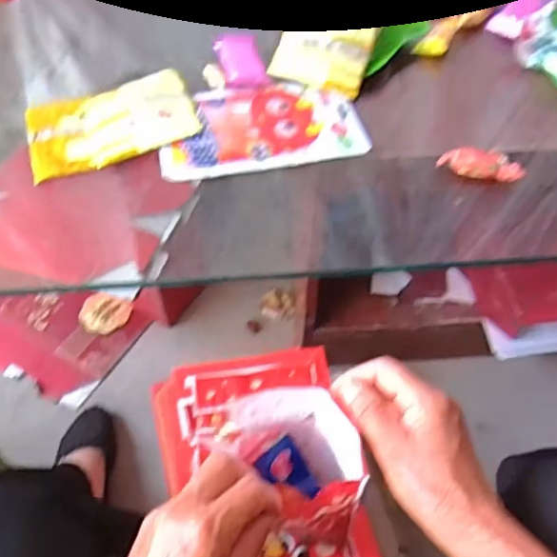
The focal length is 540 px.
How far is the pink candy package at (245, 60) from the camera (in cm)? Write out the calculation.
Opposite edges: (230, 33), (250, 86)
Physical size ≈ 5.9 cm
Size in pixels = √((250 − 230)² + (86 − 33)²) = 57 px
Distance from the camera = focal length × physical size / size in pixels = 540 × 5.9 / 57 = 55.9 cm
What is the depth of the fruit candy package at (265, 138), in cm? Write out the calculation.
Opposite edges: (159, 150), (361, 121)
Physical size ≈ 19.4 cm
Size in pixels = √((361 − 159)² + (150 − 121)²) = 204 px
Distance from the camera = focal length × physical size / size in pixels = 540 × 19.4 / 204 = 51.4 cm
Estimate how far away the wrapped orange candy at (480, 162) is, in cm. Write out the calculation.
Opposite edges: (437, 159), (525, 173)
Physical size ≈ 7.7 cm
Size in pixels = √((525 − 437)² + (173 − 159)²) = 89 px
Distance from the camera = focal length × physical size / size in pixels = 540 × 7.7 / 89 = 46.7 cm
